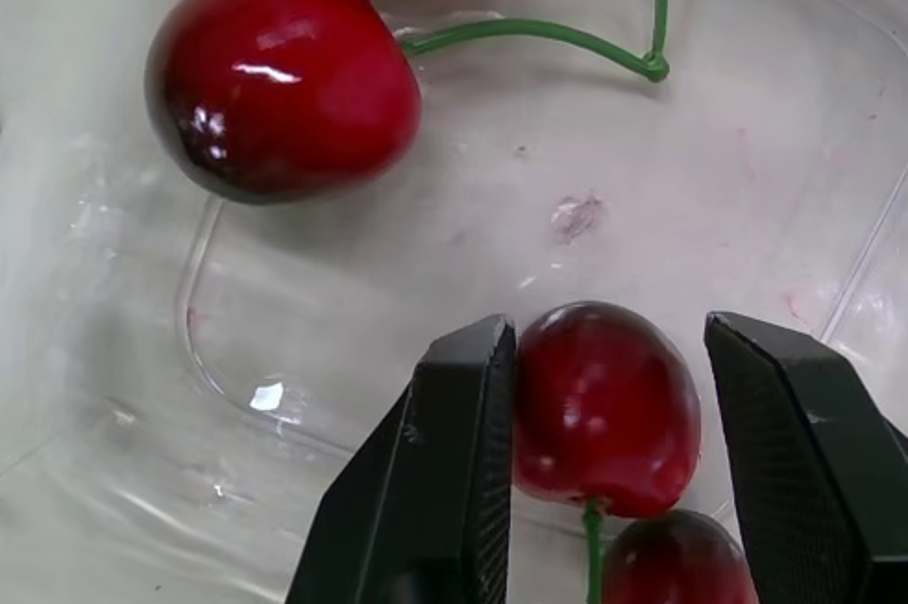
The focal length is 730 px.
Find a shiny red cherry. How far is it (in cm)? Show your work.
Position in the image: (282, 84)
Endpoints: (150, 113), (398, 46)
Apparent span = sqrt((398 - 150)^2 + (113 - 46)^2) = 257 px
Real span: about 2.9 cm
Distance = focal length * real span / apparent span = 730 * 2.9 / 257 = 8.2 cm
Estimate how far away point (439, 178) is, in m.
0.112
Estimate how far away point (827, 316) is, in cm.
12.9
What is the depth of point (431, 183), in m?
0.112
